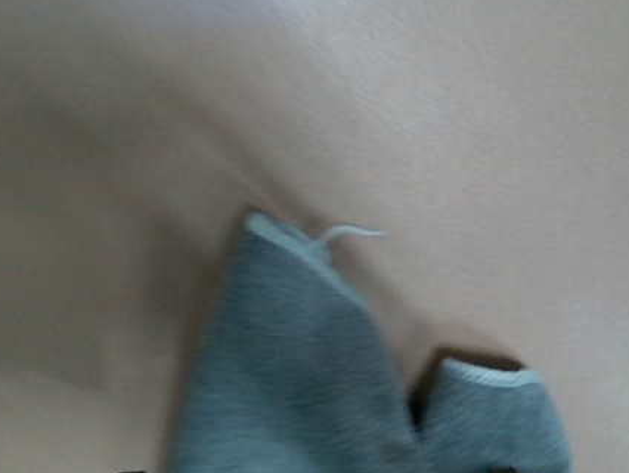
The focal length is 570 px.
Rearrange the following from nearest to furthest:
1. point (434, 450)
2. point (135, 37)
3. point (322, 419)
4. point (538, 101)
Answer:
point (135, 37) < point (538, 101) < point (322, 419) < point (434, 450)

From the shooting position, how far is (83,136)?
175 millimetres

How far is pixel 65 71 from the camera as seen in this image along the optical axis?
0.553ft

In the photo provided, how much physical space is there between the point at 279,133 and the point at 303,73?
20mm

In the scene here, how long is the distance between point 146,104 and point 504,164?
0.12 meters

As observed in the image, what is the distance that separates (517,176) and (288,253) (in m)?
0.09

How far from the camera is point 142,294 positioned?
19.6cm

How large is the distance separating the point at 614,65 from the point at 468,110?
0.05 meters

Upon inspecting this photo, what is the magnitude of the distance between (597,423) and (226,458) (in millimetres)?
170

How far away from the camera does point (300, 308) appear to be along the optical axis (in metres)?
0.20

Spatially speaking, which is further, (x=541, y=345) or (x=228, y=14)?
(x=541, y=345)

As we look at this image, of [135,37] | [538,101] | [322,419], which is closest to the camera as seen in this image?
[135,37]

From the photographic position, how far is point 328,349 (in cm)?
20.6

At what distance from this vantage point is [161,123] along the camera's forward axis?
177 mm

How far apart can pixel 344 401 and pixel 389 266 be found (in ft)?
0.18

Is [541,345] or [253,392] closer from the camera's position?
[253,392]

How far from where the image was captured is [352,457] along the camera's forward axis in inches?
8.60

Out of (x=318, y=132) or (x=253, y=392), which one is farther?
(x=253, y=392)

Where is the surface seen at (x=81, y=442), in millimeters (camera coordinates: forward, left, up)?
(211, 85, -75)

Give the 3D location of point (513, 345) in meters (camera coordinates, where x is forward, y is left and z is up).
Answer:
(0.228, -0.082, -0.045)

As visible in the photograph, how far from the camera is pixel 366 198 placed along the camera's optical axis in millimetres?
195

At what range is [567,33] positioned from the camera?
184mm

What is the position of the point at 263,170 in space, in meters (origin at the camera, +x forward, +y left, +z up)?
(0.186, 0.016, 0.021)
